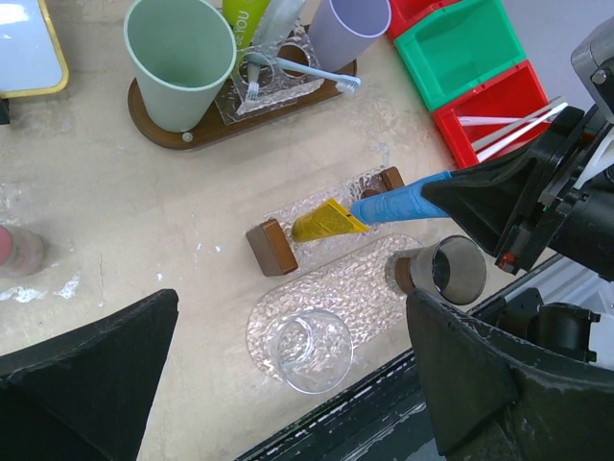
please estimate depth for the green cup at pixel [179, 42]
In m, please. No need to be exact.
0.36 m
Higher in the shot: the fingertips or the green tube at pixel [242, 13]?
the green tube at pixel [242, 13]
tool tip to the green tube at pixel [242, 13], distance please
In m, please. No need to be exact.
0.30 m
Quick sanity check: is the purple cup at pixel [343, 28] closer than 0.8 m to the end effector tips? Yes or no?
yes
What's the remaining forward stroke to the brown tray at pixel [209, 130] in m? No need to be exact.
0.30 m
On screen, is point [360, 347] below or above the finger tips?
below
